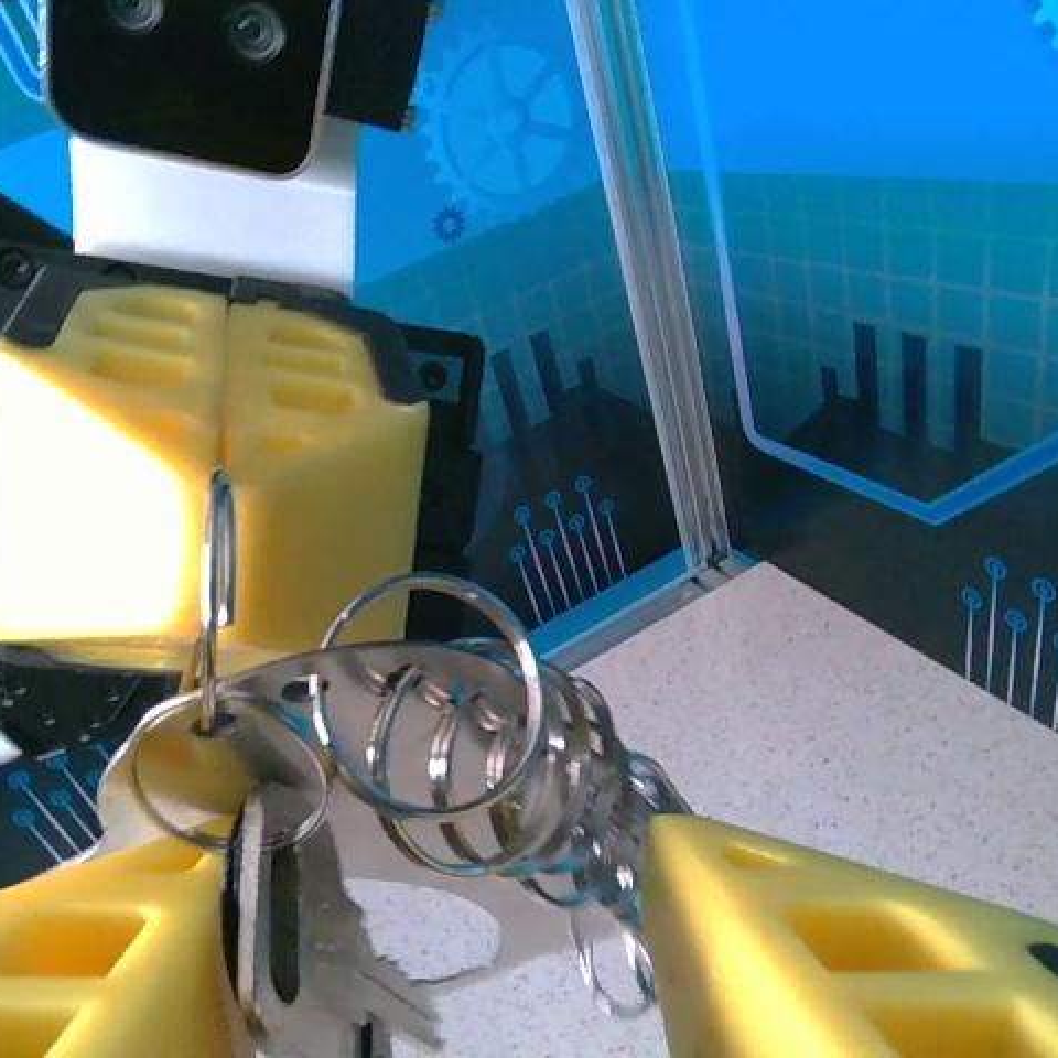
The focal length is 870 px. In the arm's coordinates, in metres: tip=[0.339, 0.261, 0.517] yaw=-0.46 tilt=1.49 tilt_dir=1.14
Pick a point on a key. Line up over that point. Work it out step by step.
Key: pixel (318, 997)
Where the gripper would land: (459, 858)
Gap right in the image ≈ -0.016 m
Gap up in the image ≈ -0.010 m
Image right, in the arm's axes = (cos(yaw), sin(yaw)) = (cos(-0.46), sin(-0.46)) = (0.896, -0.444)
Image up, in the arm's axes = (-sin(yaw), cos(yaw)) = (0.444, 0.896)
Move = gap right · image right + gap up · image up = -0.016 · (0.896, -0.444) + (-0.010) · (0.444, 0.896) = (-0.019, -0.002) m
New position = tip + move = (0.339, 0.261) + (-0.019, -0.002) = (0.320, 0.259) m
Length of the move = √((-0.019)² + (-0.002)²) = 0.019 m
Already lined up (within 0.02 m)? 0.019 < 0.02, so yes
